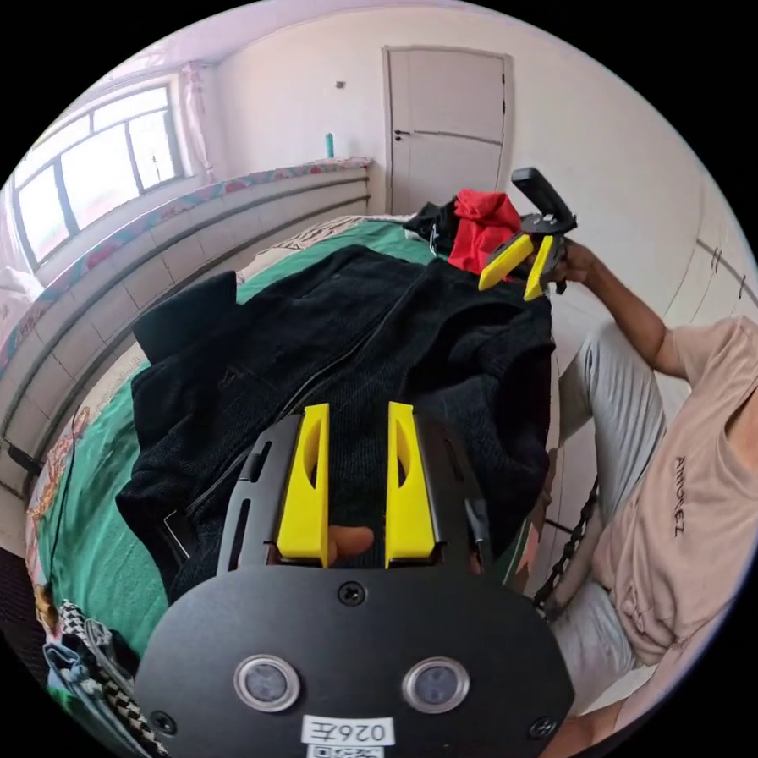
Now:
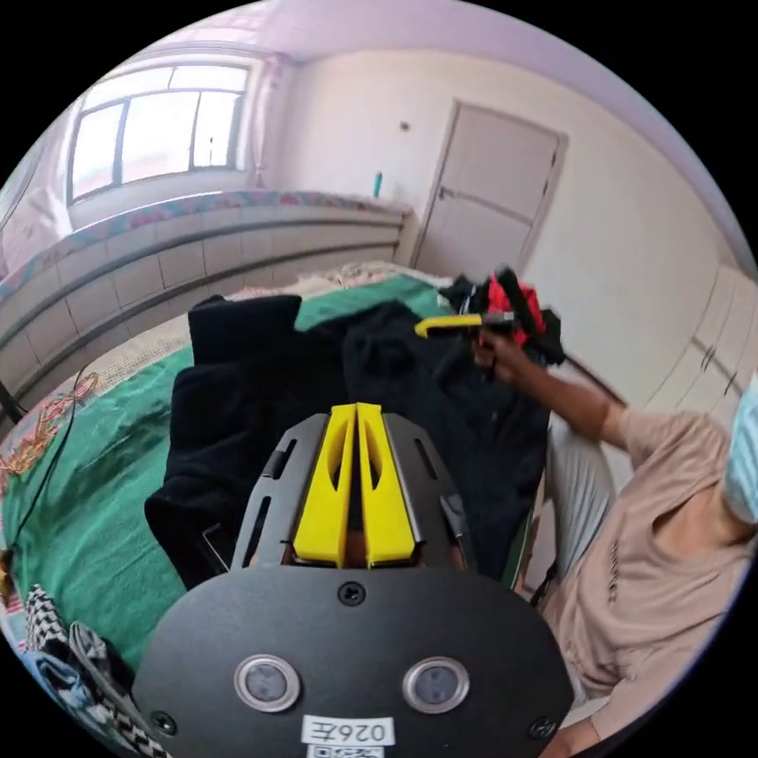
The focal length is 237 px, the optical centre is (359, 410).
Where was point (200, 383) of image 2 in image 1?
[146, 383]
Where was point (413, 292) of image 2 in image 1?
[377, 234]
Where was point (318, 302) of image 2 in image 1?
[270, 271]
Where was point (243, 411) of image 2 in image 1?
[184, 397]
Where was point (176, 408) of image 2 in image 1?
[136, 410]
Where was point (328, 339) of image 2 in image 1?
[271, 303]
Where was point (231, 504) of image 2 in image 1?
[180, 488]
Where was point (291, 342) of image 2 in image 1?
[231, 317]
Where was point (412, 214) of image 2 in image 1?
[374, 163]
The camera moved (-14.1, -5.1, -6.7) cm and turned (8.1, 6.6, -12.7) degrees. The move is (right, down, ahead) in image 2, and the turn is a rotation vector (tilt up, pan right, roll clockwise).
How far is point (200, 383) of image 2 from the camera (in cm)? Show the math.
In image 1: (146, 383)
Lens distortion: too large to triangulate
Depth ≈ 37.5 cm
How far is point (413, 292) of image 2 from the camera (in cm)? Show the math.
In image 1: (377, 234)
Lens distortion: too large to triangulate
Depth ≈ 109.7 cm
